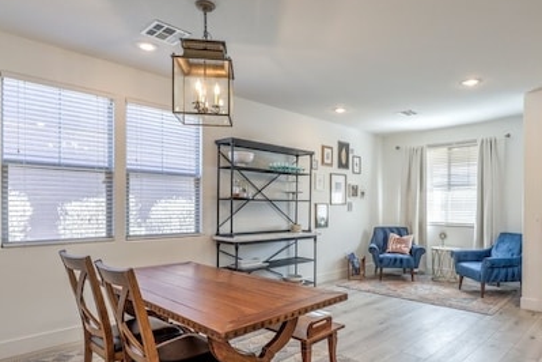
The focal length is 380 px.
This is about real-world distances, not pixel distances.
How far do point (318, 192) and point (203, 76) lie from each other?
365 centimetres

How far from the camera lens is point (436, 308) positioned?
13.9 ft

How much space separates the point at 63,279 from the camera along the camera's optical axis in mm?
3384

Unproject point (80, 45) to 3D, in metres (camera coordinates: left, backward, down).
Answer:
(1.58, -3.39, -1.13)

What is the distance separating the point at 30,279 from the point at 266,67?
2.73 metres

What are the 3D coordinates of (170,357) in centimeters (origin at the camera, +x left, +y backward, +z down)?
(50, -191, 89)

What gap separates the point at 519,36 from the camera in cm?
280

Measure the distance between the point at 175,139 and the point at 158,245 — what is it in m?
1.14

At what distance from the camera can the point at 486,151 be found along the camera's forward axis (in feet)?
18.3

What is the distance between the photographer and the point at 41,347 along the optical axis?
3253 millimetres

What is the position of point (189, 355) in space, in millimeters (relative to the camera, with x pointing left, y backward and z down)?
(409, -1941, 898)

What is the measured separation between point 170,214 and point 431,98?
11.0ft

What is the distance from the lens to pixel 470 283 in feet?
18.1

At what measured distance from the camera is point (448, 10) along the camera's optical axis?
8.18 ft

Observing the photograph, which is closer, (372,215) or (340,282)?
(340,282)

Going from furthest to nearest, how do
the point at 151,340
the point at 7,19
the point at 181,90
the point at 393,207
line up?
the point at 393,207, the point at 7,19, the point at 181,90, the point at 151,340

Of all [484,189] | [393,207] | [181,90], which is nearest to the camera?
[181,90]

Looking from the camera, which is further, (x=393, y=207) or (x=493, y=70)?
(x=393, y=207)

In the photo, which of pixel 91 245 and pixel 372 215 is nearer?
pixel 91 245

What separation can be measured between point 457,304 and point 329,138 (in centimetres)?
305

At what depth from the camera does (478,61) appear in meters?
3.33

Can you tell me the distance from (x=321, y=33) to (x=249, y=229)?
2.68 m

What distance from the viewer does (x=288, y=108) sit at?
5248 mm
